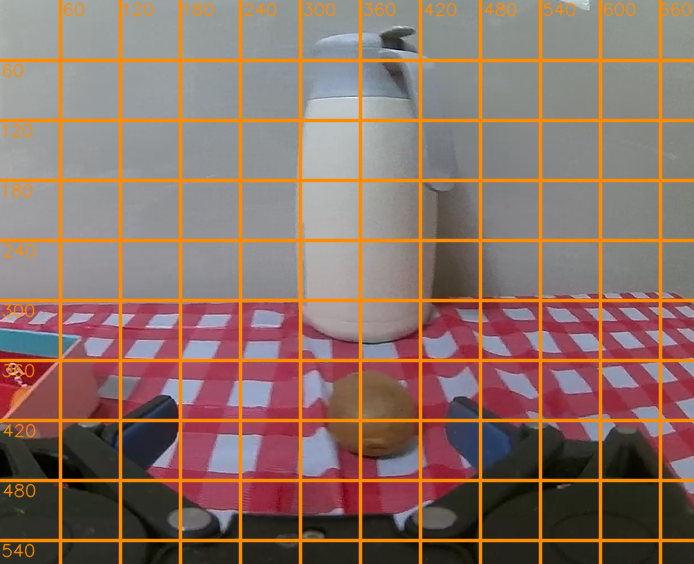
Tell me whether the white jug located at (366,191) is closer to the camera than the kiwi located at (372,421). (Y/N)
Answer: N
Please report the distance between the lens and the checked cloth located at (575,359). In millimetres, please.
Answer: about 325 mm
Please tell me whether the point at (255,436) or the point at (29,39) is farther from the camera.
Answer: the point at (29,39)
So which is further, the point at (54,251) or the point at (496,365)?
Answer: the point at (54,251)
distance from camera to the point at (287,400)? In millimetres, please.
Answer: about 280 mm
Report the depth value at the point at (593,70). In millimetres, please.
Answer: about 399 mm
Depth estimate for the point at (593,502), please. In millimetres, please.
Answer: about 54 mm
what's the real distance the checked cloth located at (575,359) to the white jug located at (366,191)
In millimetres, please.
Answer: about 233 mm
